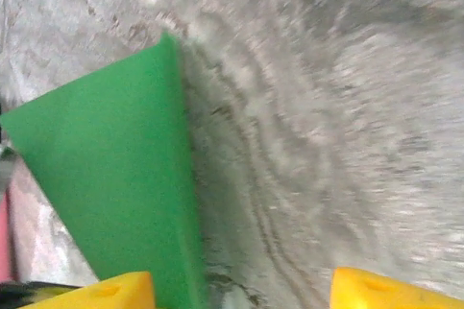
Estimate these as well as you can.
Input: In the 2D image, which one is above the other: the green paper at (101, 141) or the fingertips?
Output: the green paper at (101, 141)
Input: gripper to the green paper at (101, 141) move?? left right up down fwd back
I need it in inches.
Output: left by 2.4 inches, then up by 0.1 inches, then forward by 3.2 inches
